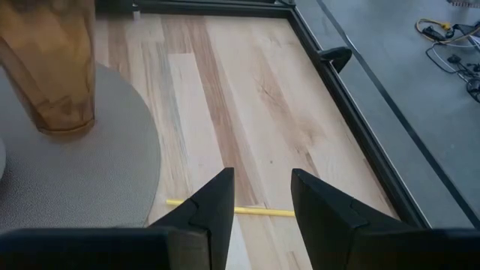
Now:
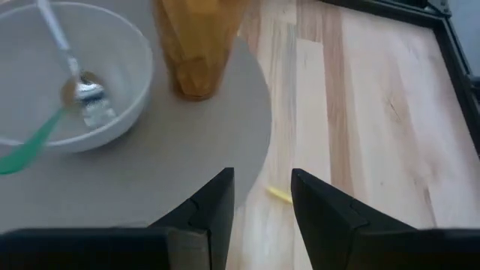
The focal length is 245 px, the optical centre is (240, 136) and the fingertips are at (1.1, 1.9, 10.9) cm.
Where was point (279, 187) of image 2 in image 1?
[177, 196]
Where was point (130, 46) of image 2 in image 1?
out of view
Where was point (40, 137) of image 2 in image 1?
out of view
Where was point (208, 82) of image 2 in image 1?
[76, 116]
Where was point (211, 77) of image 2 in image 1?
[79, 111]
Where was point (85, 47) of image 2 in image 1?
out of view
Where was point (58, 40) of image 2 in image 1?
out of view
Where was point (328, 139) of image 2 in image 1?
[215, 137]
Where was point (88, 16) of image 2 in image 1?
out of view
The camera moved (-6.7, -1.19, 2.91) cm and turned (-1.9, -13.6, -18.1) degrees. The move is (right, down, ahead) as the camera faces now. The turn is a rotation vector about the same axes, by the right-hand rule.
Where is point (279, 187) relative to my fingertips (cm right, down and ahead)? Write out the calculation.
Same point in image 1: (177, 196)
Lens distortion: small
Corrected for the turn = (177, 196) rotated by (1.9, 13.6, 18.1) degrees = (222, 173)
Parallax in x = 222 − 279 = -57 px
Pixels from centre = 222 − 240 = -18 px
Depth = (focal length × move right − pixels from centre × move ahead) ÷ parallax = (245 × (-6.7) − (-18) × 2.91) ÷ (-57) = (-1641.5 − (-52.38)) ÷ (-57) = -1589.12 ÷ (-57) = 27.9 cm
Right of the camera = (x − centre x) × depth ÷ focal length = (279 − 240) × 27.9 ÷ 245 = 4.4 cm
Down from the camera = (y − centre y) × depth ÷ focal length = (187 − 136) × 27.9 ÷ 245 = 5.8 cm
From the fingertips = (right, down, depth) − fingertips = (4.4, 5.8, 27.9) − (1.1, 1.9, 10.9) = (3.3, 3.9, 17.0) cm
Would the fingertips close on that exact spot? no
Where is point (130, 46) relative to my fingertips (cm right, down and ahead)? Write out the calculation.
Same point in image 1: out of view, so can't triangulate
Estimated depth ≈ 25.9 cm
Right of the camera ≈ -11.8 cm
Down from the camera ≈ -9.6 cm
From the fingertips = (right, down, depth) − fingertips = (-11.8, -9.6, 25.9) − (1.1, 1.9, 10.9) = (-12.9, -11.5, 15.0) cm
Would the fingertips close on that exact spot? no
